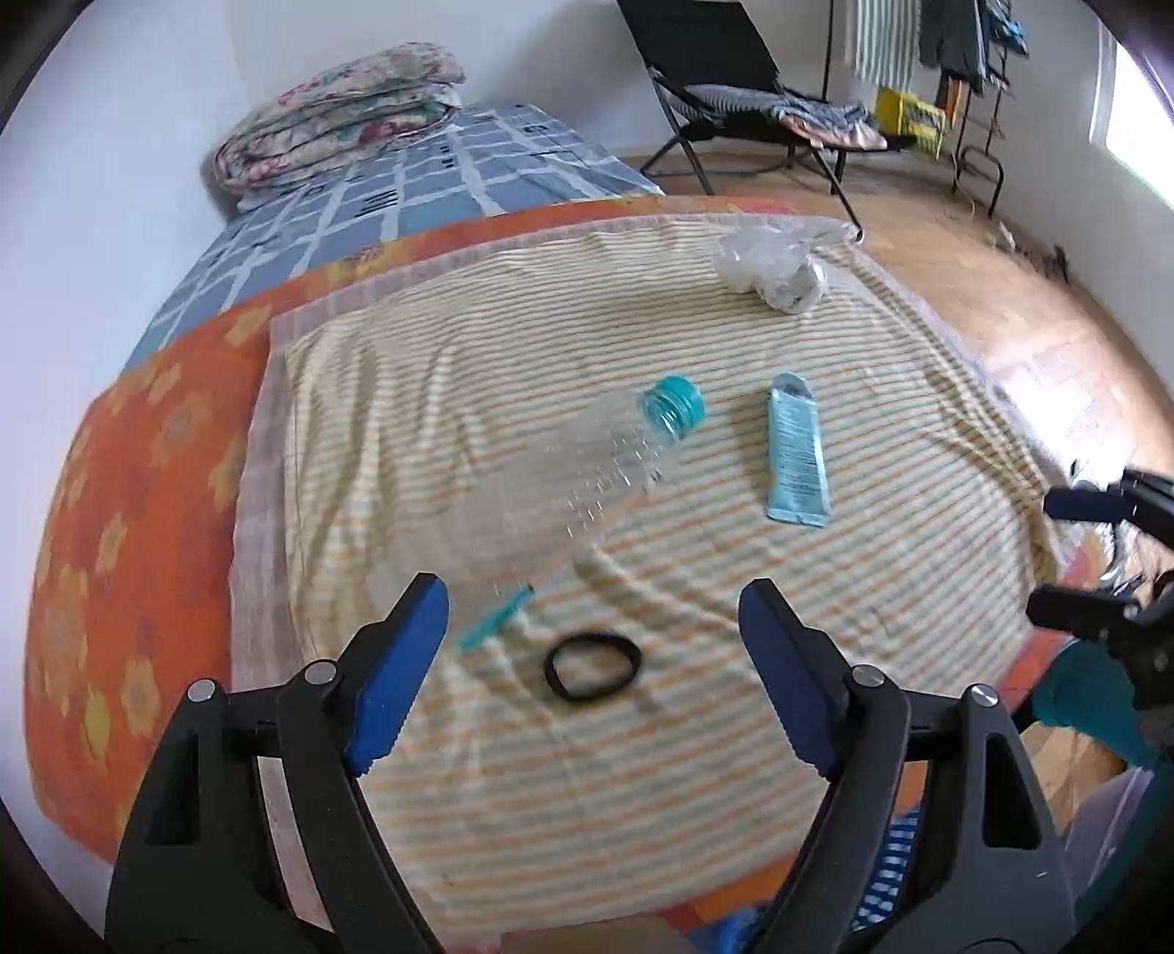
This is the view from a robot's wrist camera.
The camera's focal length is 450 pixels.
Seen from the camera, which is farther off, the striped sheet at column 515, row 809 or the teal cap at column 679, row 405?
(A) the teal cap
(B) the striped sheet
(A) the teal cap
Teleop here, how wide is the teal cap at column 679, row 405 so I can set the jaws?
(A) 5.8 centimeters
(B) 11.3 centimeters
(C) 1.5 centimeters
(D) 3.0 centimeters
(D) 3.0 centimeters
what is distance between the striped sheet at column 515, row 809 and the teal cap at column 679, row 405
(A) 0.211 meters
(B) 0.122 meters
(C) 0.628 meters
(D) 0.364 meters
(A) 0.211 meters
